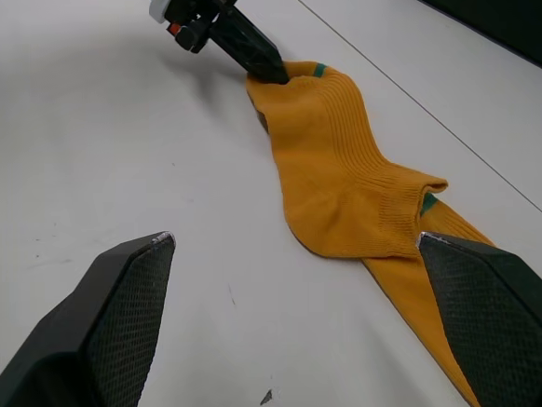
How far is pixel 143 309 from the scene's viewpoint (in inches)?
3.11

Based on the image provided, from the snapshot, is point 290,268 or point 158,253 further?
point 290,268

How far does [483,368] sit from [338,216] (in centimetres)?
13.5

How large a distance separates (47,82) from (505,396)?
0.313m

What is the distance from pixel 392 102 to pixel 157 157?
199mm

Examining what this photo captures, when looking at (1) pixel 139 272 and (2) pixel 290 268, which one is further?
(2) pixel 290 268

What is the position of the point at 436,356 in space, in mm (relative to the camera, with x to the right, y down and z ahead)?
(76, 70, 166)

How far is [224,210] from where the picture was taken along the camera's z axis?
0.209 meters

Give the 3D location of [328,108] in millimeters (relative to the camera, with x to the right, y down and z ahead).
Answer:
(40, -66, 255)

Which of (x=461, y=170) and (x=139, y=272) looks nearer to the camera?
(x=139, y=272)

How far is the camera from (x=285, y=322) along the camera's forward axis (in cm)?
16.9

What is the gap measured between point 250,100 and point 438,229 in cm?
16.2

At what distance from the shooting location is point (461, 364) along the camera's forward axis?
8.3 cm

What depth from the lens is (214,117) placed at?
0.861 feet

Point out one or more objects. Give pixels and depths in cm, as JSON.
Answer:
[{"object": "mustard-yellow socks", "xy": [342, 183], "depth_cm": 22.1}]

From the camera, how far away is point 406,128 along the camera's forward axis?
287mm

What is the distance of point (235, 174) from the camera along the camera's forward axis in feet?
0.753

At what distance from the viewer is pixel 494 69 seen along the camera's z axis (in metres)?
0.384
